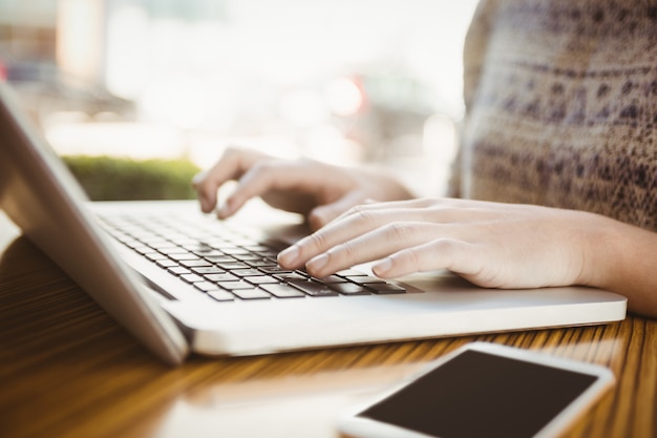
Operator: Need to know how much deeper the surface at [325, 195] is than the laptop key at [314, 289].
Robot: 29.3 centimetres.
Operator: Is it the case that the surface at [267, 376] is closer to the camera than the laptop keyboard at [230, 261]? Return a boolean.
Robot: True
Operator: How far does the surface at [589, 0] lie from the point of view of this shot?
Robot: 89.6 centimetres.
Operator: how far is it the surface at [642, 144] to the laptop key at [314, 289]
Robot: 30.5 centimetres.
Operator: How far is the surface at [642, 144] from where the picture was taken?
Robot: 76.8 centimetres.
Operator: Measure how far the laptop keyboard at [230, 261] and the surface at [267, 376] are from each other.
Robot: 17.0 centimetres.
Operator: how far is it the surface at [589, 0] to the surface at [325, 195]
Robot: 27.1 centimetres.
